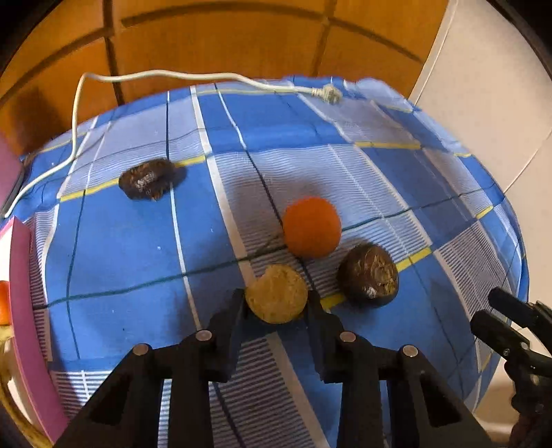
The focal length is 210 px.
Q1. Width of the tan round fruit at x=277, y=294 please. No need to be exact.
A1. about 0.03 metres

Q2. quick check: the dark brown round fruit at x=368, y=276 or the plug at x=330, y=93 closer to cam?
A2. the dark brown round fruit

Q3. In the actual world, the tan round fruit at x=277, y=294 is how far from the dark brown round fruit at x=368, y=276? No need to be exact.
A3. about 0.06 metres

